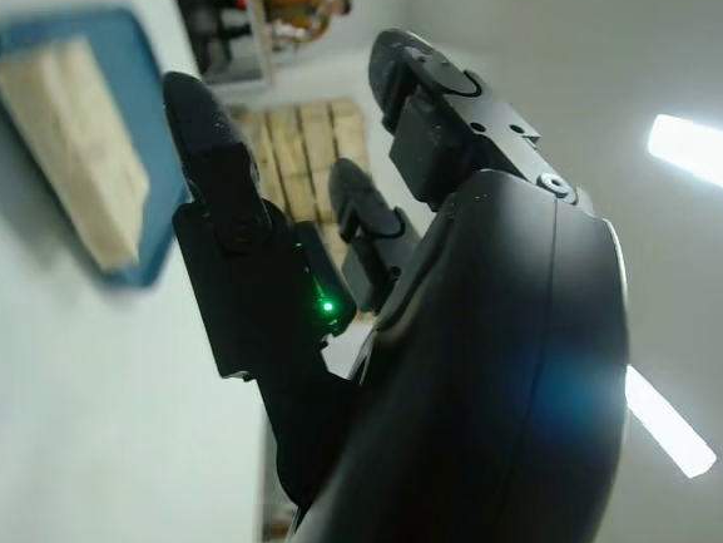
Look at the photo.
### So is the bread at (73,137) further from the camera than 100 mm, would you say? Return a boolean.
true

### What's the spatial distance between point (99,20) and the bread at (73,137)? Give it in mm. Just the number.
168

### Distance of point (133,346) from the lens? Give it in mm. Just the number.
250

